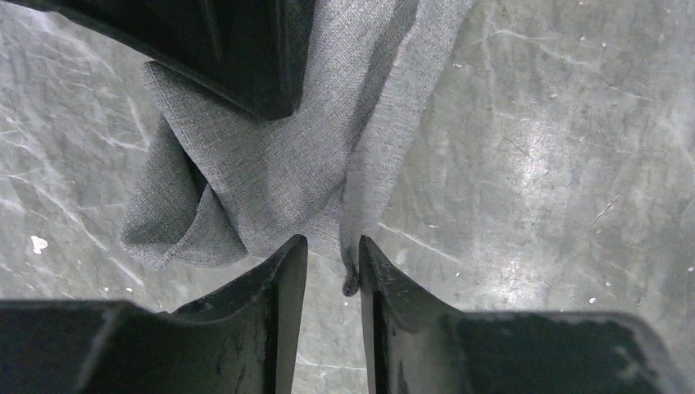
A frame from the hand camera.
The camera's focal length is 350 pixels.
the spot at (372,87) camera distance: 16 cm
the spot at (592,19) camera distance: 14 cm
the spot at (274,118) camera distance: 15 cm
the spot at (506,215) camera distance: 17 cm
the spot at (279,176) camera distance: 17 cm
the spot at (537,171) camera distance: 16 cm
